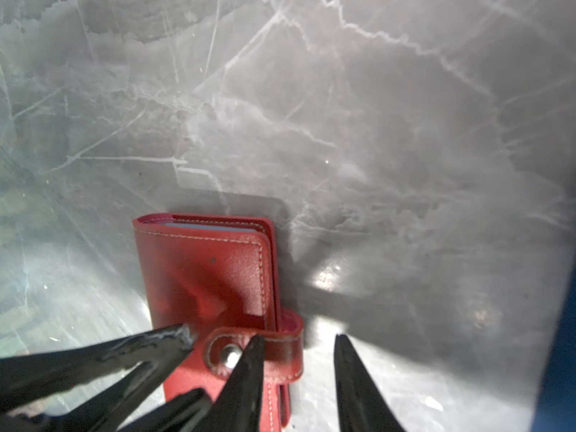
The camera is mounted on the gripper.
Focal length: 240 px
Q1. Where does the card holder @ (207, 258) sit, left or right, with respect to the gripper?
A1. Left

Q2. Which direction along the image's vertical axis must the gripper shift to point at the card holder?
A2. Up

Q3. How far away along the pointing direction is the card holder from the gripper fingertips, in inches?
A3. 0.8 inches

